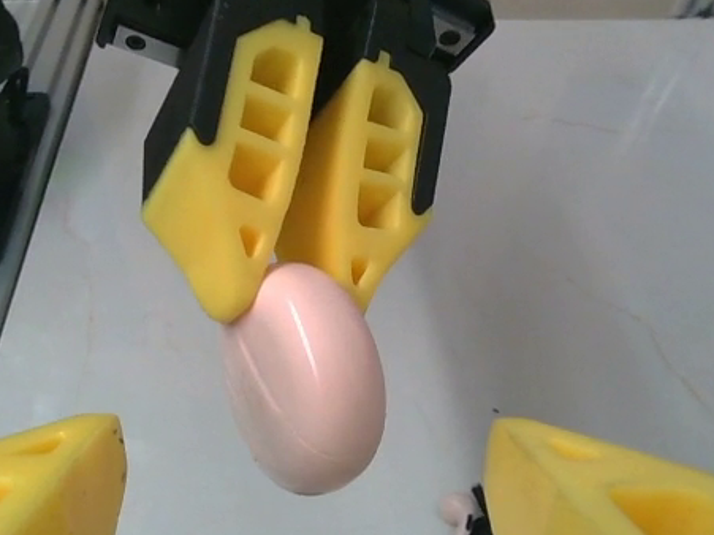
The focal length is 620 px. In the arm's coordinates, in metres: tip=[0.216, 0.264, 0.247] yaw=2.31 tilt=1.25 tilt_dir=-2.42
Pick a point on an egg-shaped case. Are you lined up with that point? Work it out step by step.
Egg-shaped case: at (304, 390)
Spot straight below the gripper: below the image
Error right in the image: about 0.000 m
Error up in the image: about 0.016 m
Image right, in the arm's axes = (cos(yaw), sin(yaw)) = (cos(2.31), sin(2.31)) = (-0.674, 0.739)
Image up, in the arm's axes = (-sin(yaw), cos(yaw)) = (-0.739, -0.674)
Move = error right * image right + error up * image up = 0.000 * (-0.674, 0.739) + 0.016 * (-0.739, -0.674) = (-0.012, -0.011) m
Target = tip + move = (0.216, 0.264) + (-0.012, -0.011) = (0.204, 0.253) m
Length of the move = sqrt((-0.012)^2 + (-0.011)^2) = 0.016 m
Lined up (within 0.02 m)? 0.016 < 0.02, so yes
